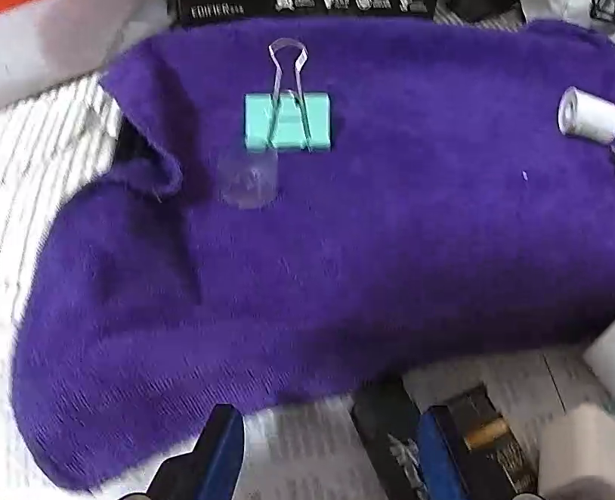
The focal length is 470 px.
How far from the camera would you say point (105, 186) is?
162 millimetres

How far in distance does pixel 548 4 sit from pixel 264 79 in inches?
9.55

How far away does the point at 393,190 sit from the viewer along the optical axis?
0.703 feet

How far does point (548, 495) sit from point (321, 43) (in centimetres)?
25.9

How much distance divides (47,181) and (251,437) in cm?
18.0

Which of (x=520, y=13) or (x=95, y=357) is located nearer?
(x=95, y=357)

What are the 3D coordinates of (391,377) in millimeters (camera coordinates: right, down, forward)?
(28, 43, 151)

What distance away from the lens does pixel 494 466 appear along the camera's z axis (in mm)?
81

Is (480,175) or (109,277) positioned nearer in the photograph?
(109,277)

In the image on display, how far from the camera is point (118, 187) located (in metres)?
0.165

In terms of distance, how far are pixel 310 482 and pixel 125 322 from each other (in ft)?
0.255

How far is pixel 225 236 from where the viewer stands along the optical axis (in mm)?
195

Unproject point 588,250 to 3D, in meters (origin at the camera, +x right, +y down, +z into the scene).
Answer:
(0.136, -0.003, 0.196)

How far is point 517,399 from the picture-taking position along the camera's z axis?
15.5 centimetres

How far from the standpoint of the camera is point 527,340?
6.35 inches

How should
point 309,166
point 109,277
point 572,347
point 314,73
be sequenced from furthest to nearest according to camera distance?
point 314,73
point 309,166
point 572,347
point 109,277

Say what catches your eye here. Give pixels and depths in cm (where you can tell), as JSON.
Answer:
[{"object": "mint binder clip", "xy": [289, 122], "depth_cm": 22.6}, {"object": "pale cube", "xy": [584, 454], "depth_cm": 11.2}, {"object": "flat black box", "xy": [406, 454]}, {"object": "white roll", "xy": [588, 116], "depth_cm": 23.6}, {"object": "purple towel", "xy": [376, 228], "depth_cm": 19.9}, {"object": "small clear cup", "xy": [250, 178]}]

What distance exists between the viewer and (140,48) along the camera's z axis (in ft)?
0.783
